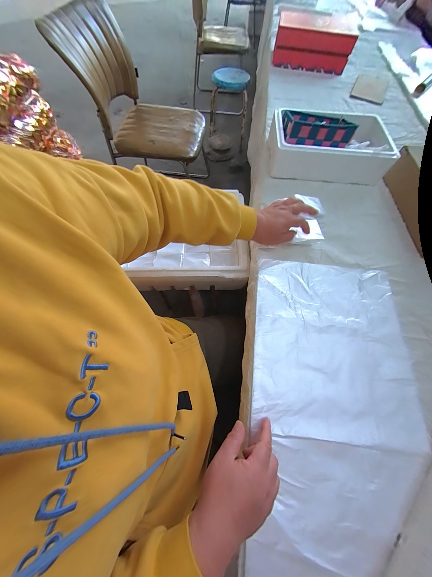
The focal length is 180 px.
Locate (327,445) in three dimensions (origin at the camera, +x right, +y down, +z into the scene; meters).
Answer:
(0.185, 0.260, 0.301)

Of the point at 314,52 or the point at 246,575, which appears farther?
the point at 314,52

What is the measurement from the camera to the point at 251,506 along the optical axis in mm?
218

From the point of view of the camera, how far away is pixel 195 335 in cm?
40.1

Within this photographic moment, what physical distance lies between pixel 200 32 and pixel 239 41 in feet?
0.912

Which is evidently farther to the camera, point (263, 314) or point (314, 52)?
point (314, 52)

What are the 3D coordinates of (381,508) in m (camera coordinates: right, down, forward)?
(0.244, 0.325, 0.268)

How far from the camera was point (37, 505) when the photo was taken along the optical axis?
12.5cm

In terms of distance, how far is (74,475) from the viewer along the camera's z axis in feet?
0.458

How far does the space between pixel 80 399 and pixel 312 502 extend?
37.0 centimetres

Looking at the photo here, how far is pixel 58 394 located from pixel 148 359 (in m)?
0.095

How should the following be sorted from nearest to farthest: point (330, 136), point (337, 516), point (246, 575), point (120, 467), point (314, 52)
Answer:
point (120, 467)
point (246, 575)
point (337, 516)
point (330, 136)
point (314, 52)

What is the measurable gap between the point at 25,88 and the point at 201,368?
5.373 feet

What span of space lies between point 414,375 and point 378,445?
14.7cm

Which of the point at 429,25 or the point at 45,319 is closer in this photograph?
the point at 45,319

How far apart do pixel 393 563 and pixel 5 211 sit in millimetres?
587

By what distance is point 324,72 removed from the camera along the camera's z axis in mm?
803

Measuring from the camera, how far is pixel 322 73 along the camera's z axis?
79.5 cm

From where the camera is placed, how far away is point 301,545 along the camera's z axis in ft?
0.839

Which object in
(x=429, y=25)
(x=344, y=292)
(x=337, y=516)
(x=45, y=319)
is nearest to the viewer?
(x=45, y=319)

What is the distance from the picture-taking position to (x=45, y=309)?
13.9cm

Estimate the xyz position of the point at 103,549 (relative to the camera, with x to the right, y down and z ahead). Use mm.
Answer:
(-90, 208, 145)

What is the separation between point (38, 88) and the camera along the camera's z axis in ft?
5.112
